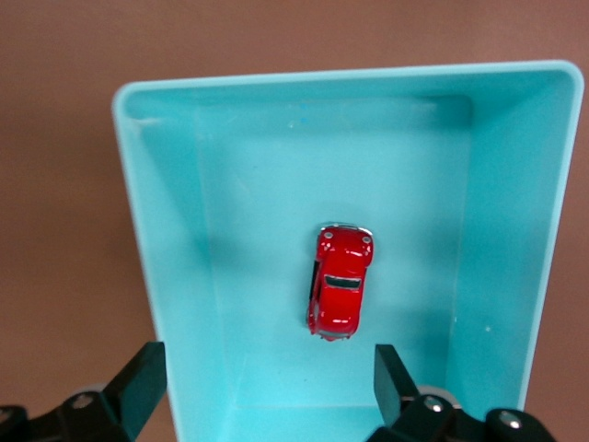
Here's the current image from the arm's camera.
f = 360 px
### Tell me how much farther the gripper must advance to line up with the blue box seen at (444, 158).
Roughly 13 cm

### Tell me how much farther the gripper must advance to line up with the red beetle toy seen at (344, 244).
Roughly 13 cm

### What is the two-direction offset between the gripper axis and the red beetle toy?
5 cm right, 3 cm up

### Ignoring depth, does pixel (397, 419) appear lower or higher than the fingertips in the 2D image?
Lower

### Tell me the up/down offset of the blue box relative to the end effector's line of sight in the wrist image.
10 cm up

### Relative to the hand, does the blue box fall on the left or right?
Right

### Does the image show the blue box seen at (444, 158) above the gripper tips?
Yes

